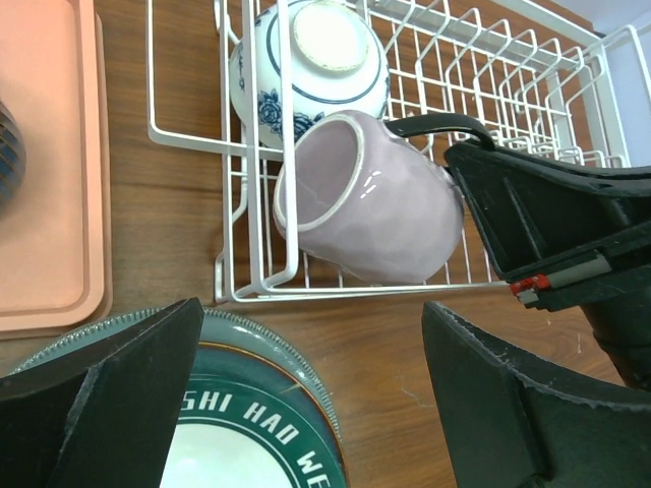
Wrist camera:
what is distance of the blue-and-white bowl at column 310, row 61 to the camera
About 23.1 centimeters.
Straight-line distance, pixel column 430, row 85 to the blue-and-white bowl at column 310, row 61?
About 23.6 centimeters.
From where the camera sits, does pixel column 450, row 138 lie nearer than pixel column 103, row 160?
No.
